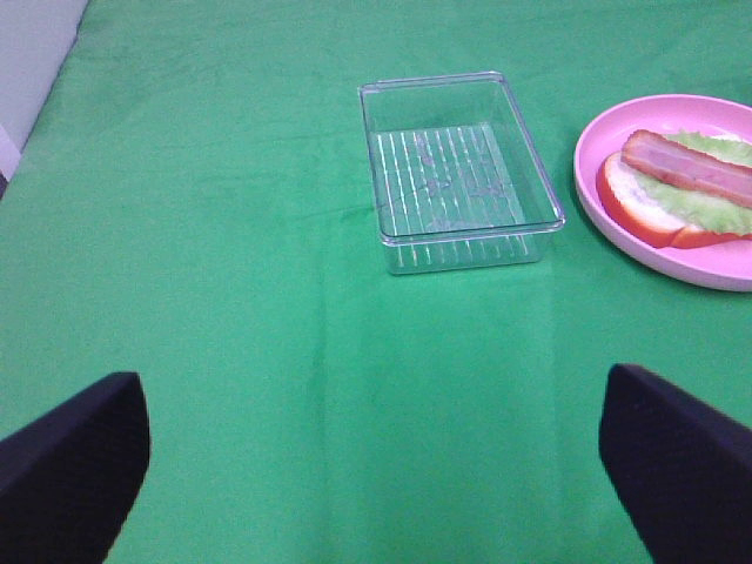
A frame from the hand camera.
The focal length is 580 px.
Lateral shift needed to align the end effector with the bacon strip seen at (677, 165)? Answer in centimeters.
right: 25.0
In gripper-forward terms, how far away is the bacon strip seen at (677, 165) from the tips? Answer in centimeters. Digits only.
36.1
